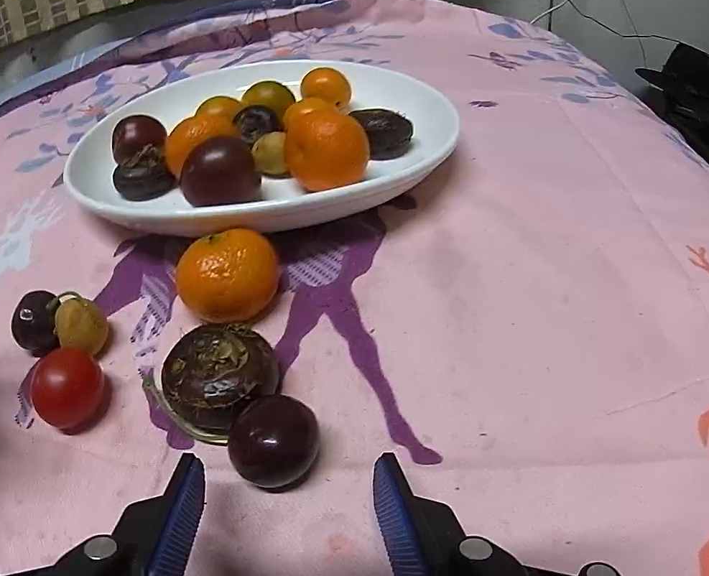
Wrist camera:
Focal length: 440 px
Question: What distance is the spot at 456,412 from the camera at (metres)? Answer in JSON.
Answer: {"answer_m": 0.148}

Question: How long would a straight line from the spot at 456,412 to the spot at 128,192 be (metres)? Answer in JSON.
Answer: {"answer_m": 0.213}

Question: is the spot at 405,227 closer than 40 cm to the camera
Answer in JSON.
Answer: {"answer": true}

